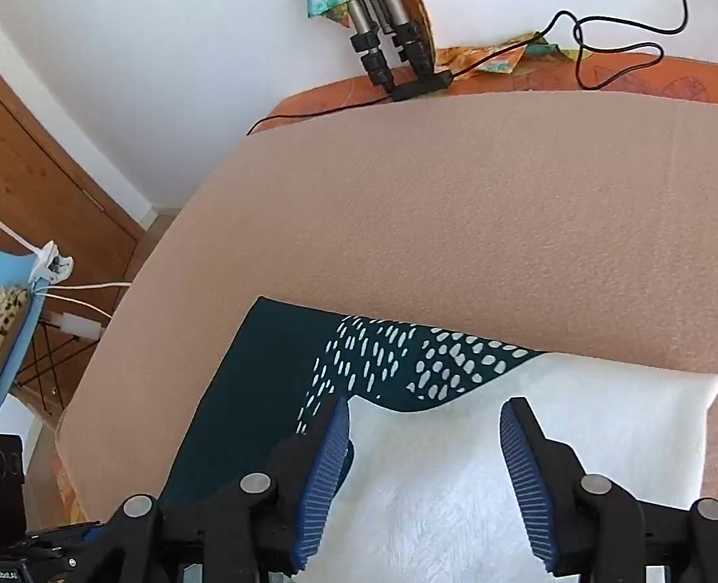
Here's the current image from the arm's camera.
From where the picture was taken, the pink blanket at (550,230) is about 20.9 cm away.
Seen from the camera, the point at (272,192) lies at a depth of 40.1 cm.
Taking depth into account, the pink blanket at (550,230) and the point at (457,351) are 9.2 cm apart.
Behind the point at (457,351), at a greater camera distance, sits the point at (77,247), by 112.3 cm.
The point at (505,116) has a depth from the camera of 29.3 cm.
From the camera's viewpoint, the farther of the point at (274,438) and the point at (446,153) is the point at (446,153).
